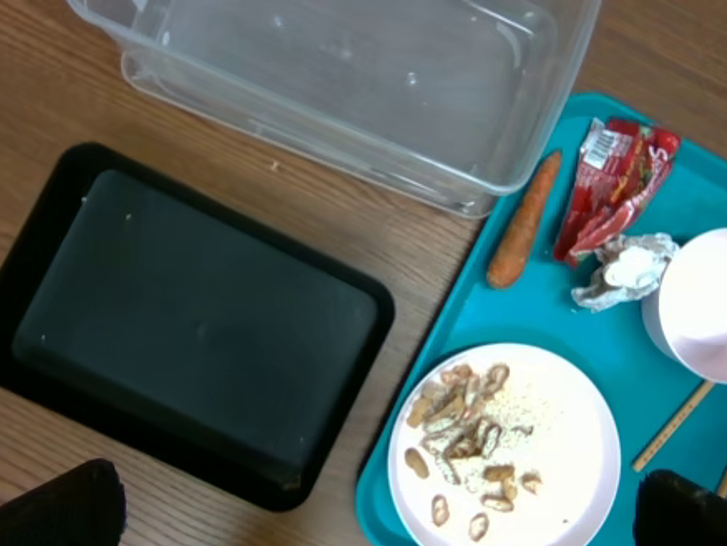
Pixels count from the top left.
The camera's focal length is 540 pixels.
* **distance from camera to the red wrapper:** 44 centimetres.
* **the red wrapper end-to-end length:** 12 centimetres.
* **the red wrapper grip opening:** 6 centimetres.
